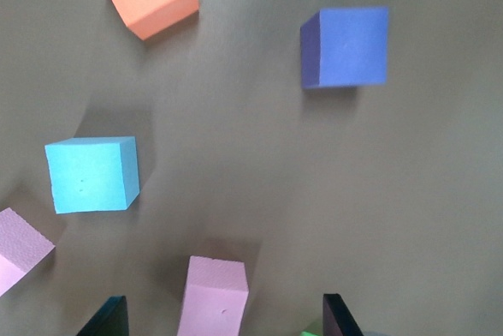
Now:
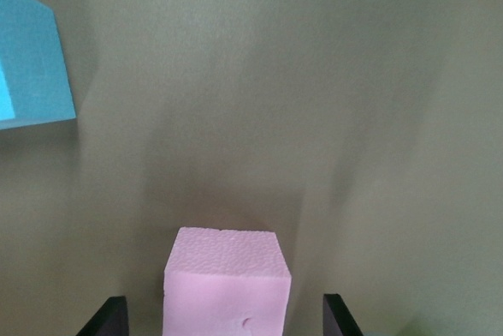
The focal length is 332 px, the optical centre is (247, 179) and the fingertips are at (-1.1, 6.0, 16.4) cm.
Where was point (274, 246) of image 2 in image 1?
[242, 272]
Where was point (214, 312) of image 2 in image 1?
[208, 305]
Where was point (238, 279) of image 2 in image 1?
[222, 290]
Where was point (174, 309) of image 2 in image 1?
[188, 303]
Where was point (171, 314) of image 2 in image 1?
[186, 305]
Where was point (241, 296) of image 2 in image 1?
[222, 298]
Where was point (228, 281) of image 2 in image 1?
[217, 291]
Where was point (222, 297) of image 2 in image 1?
[213, 299]
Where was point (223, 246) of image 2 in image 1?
[215, 270]
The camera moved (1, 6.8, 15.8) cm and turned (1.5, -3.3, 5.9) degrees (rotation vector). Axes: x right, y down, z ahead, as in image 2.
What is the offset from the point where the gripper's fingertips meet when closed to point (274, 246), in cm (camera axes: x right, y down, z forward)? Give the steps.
Match in image 1: (242, 272)
Lens distortion: small
With the camera's turn undone = (242, 272) rotated by (-1.5, 3.3, -5.9) degrees = (271, 281)
Shift in y = 281 - 246 = 35 px
Pixels from centre = 281 - 179 = 102 px
Depth = (focal length * move down - pixels from centre * move ahead) / shift = (332 * 6.8 - 102 * 15.8) / 35 = (2257.6 - 1611.6) / 35 = 646 / 35 = 18.5 cm
Right of the camera = (x - centre x) * depth / focal length = (274 - 247) * 18.5 / 332 = 1.5 cm
Down from the camera = (y - centre y) * depth / focal length = (246 - 179) * 18.5 / 332 = 3.7 cm
Offset = (right, down, depth) - fingertips = (1.5, 3.7, 18.5) - (-1.1, 6.0, 16.4) = (2.6, -2.3, 2.1) cm
Between the fingers? no
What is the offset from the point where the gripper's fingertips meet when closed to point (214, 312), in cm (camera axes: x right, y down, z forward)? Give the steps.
Match in image 1: (208, 305)
Lens distortion: small
With the camera's turn undone = (208, 305) rotated by (-1.5, 3.3, -5.9) degrees = (241, 317)
Shift in x = 241 - 214 = 27 px
Pixels from centre = 241 - 247 = -6 px
Depth = (focal length * move right - pixels from centre * move ahead) / shift = (332 * 1 - (-6) * 15.8) / 27 = (332 - (-94.8)) / 27 = 426.8 / 27 = 15.8 cm
Right of the camera = (x - centre x) * depth / focal length = (214 - 247) * 15.8 / 332 = -1.6 cm
Down from the camera = (y - centre y) * depth / focal length = (312 - 179) * 15.8 / 332 = 6.3 cm
Offset = (right, down, depth) - fingertips = (-1.6, 6.3, 15.8) - (-1.1, 6.0, 16.4) = (-0.5, 0.3, -0.6) cm
Between the fingers? yes
